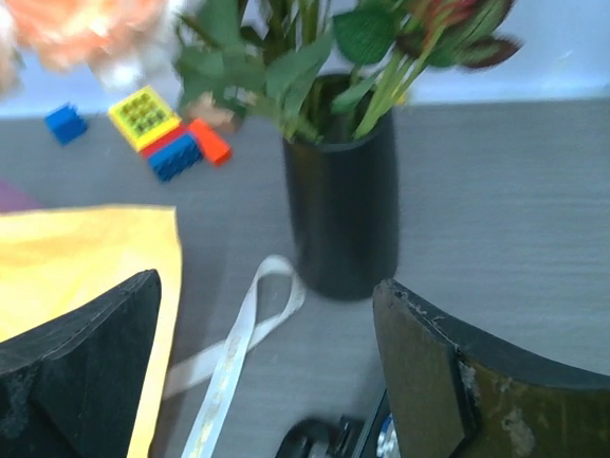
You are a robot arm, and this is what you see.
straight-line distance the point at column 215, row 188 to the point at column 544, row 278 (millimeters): 361
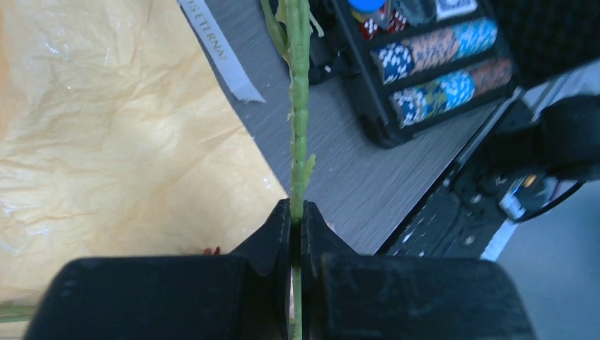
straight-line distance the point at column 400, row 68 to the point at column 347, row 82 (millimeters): 61
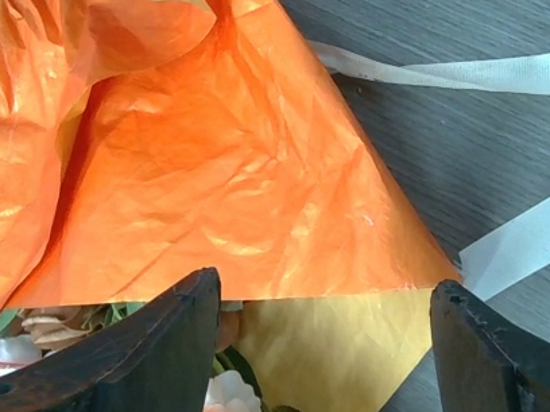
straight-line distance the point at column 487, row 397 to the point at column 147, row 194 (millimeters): 211
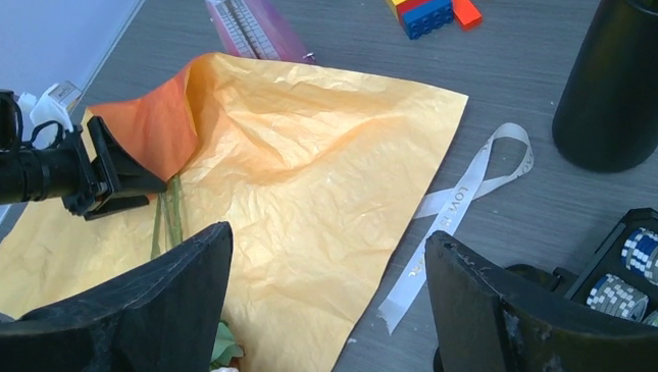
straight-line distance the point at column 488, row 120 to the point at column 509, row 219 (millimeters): 124
